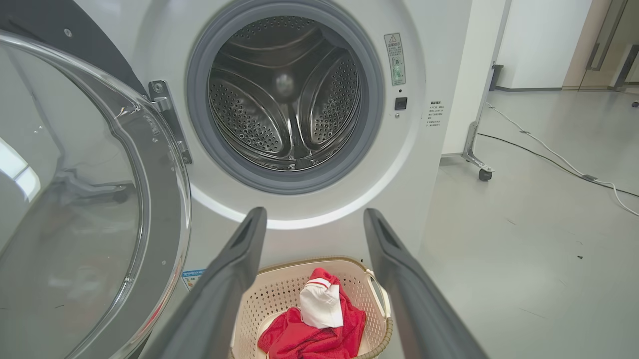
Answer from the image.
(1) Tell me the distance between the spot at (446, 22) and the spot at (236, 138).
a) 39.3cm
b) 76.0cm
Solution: a
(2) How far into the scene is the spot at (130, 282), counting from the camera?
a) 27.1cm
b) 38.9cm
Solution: a
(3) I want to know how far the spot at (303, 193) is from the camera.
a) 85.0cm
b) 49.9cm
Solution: b
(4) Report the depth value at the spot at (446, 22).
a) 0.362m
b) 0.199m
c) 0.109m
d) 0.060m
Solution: a
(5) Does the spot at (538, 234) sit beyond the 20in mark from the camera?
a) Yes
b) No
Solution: a
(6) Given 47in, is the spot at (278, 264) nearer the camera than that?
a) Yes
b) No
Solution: a
